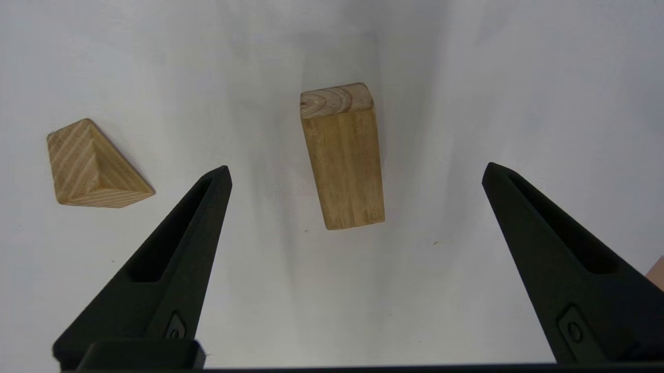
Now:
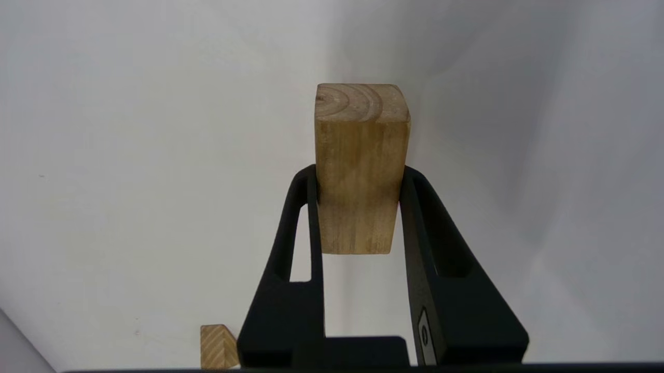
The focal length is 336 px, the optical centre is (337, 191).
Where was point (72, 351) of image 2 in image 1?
out of view
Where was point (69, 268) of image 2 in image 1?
out of view
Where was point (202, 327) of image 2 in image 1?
[52, 142]
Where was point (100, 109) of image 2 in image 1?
out of view
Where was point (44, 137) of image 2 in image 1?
out of view
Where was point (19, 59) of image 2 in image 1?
out of view
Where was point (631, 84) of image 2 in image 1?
out of view
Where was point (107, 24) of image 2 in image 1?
out of view
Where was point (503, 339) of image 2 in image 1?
on the gripper
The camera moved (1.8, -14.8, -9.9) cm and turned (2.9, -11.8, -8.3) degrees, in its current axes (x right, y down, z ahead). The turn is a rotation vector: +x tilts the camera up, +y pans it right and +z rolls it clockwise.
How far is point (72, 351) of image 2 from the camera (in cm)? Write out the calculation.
In image 1: out of view, so can't triangulate
Estimated depth ≈ 37.2 cm
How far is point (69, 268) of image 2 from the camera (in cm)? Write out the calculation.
In image 1: out of view, so can't triangulate
Estimated depth ≈ 27.7 cm
